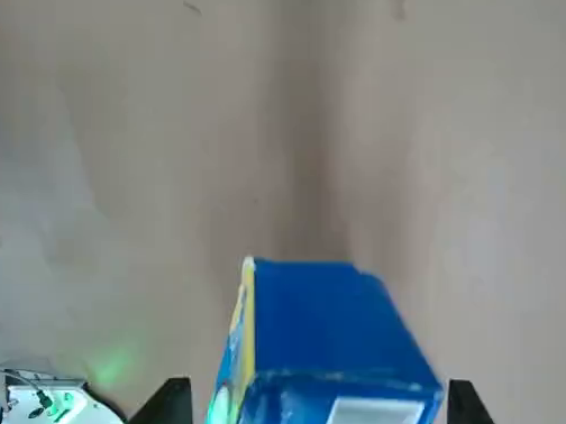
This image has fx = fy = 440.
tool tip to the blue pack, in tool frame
The end effector reaches the blue pack with its fingertips after moving 1 mm right, 4 mm down and 6 mm back.

